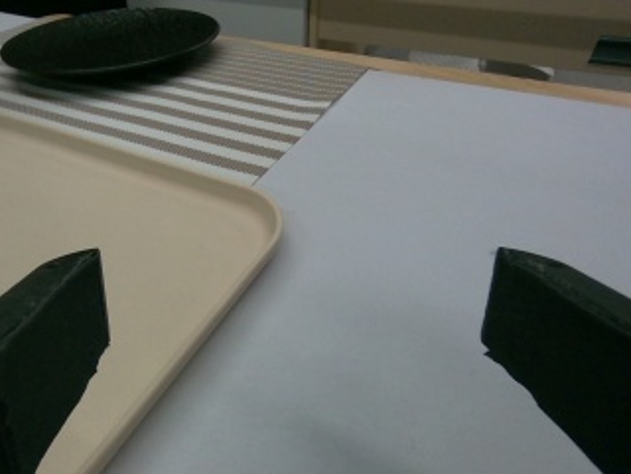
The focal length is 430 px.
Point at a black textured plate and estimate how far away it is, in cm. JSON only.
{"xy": [129, 38], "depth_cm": 44.9}
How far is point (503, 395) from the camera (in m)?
0.147
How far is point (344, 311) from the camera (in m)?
0.177
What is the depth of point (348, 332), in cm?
16.9
